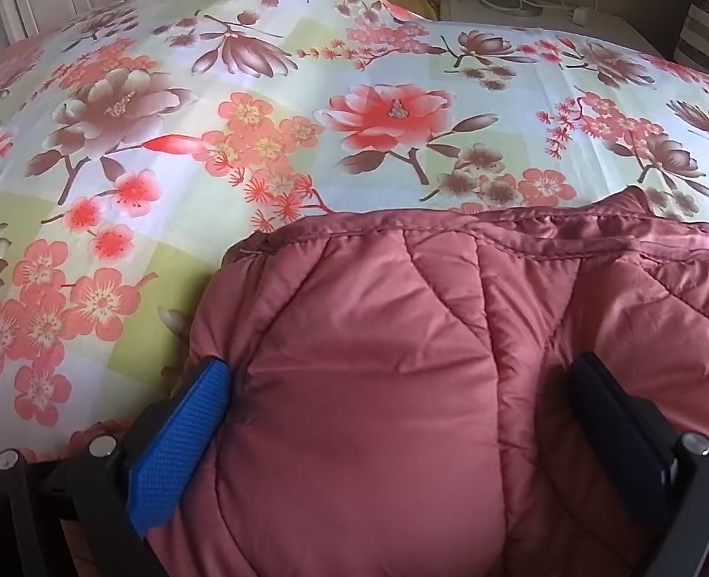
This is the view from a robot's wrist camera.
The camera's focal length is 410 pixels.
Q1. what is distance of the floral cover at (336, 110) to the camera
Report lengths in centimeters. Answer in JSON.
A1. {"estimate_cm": 22.5}

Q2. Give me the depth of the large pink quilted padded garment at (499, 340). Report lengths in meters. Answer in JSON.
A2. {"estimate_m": 0.107}

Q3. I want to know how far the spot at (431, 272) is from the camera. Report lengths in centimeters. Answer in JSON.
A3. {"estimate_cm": 11.9}

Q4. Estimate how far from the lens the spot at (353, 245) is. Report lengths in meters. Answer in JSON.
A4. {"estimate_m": 0.126}

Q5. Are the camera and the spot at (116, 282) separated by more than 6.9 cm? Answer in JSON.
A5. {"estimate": true}

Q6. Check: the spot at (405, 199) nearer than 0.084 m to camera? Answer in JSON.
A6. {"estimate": false}

